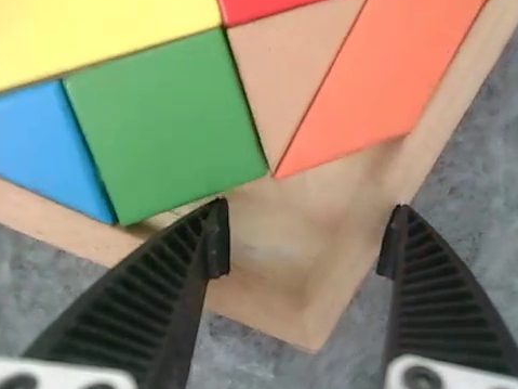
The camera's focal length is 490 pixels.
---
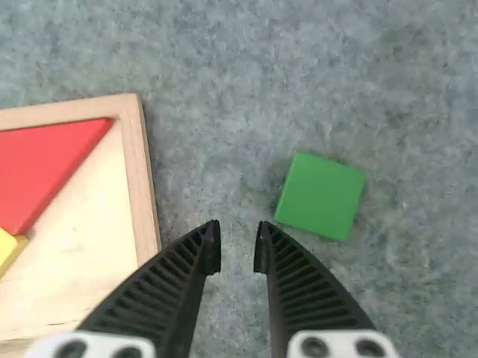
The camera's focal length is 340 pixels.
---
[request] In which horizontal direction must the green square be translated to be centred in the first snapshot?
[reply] Right.
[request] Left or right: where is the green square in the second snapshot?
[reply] Right.
